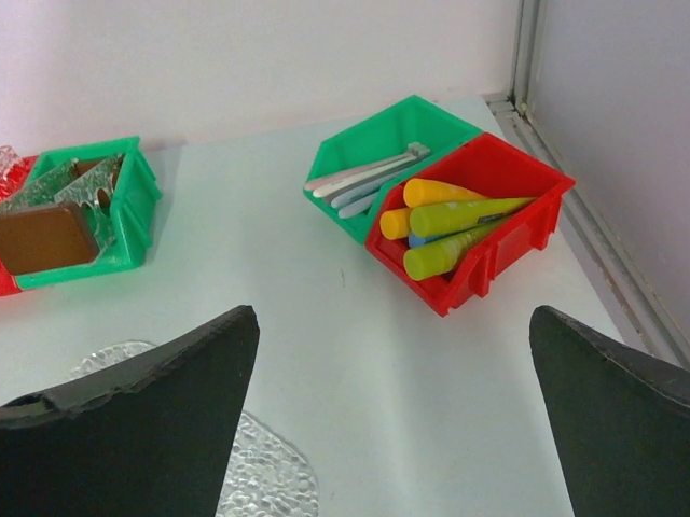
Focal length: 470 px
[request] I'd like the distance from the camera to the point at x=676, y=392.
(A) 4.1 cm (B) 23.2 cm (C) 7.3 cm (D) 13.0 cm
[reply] C
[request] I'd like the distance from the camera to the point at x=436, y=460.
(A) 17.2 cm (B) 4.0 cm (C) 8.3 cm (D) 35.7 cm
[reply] D
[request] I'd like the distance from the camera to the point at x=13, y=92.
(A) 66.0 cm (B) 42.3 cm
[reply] A
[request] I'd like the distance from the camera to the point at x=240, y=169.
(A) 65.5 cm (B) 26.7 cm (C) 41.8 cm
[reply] A
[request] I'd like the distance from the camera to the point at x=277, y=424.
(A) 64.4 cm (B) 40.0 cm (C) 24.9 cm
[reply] B
